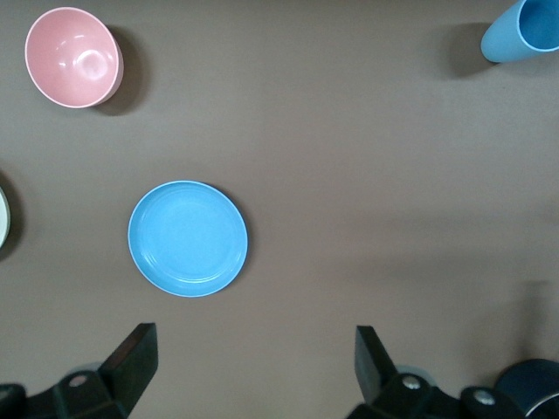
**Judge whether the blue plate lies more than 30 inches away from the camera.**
no

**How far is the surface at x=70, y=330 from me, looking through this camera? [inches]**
24.3 inches

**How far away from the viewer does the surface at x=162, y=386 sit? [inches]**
24.8 inches

